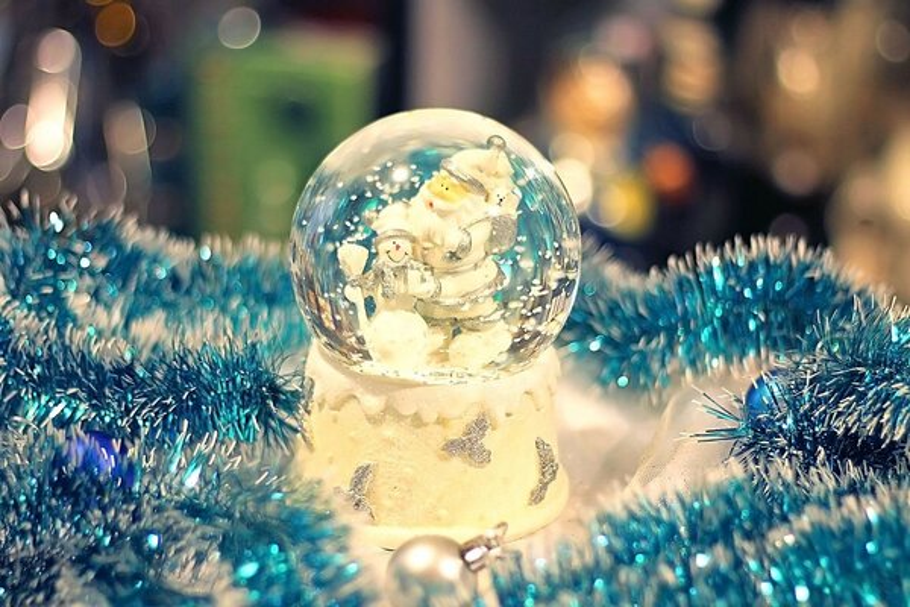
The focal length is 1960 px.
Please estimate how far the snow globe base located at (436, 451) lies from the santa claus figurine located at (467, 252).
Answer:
around 4.3 cm
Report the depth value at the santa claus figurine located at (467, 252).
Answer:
around 41.6 cm
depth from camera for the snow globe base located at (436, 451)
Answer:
around 41.4 cm
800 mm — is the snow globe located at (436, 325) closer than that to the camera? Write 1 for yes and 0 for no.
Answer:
1
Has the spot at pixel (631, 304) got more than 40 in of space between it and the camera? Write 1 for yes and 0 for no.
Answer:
0
